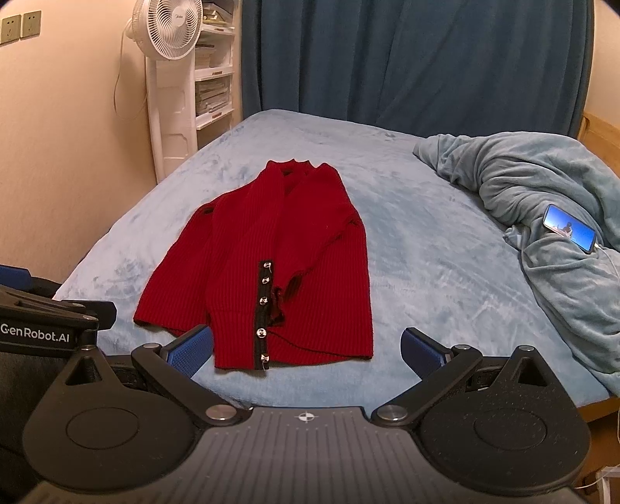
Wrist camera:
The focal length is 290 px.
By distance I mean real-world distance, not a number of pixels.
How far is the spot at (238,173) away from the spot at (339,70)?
roughly 38.3 in

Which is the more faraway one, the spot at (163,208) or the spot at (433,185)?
the spot at (433,185)

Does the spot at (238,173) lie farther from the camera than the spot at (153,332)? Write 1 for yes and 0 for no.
1

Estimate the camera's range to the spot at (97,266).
roughly 18.0 in

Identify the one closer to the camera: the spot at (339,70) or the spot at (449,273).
the spot at (449,273)

